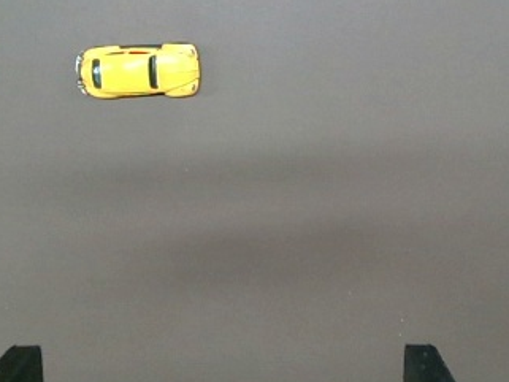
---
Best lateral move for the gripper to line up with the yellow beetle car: left.
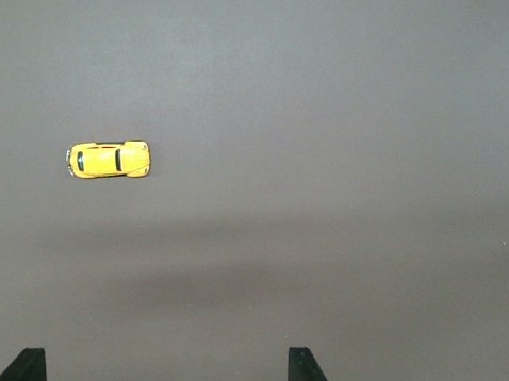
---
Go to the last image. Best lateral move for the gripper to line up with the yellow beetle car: left.
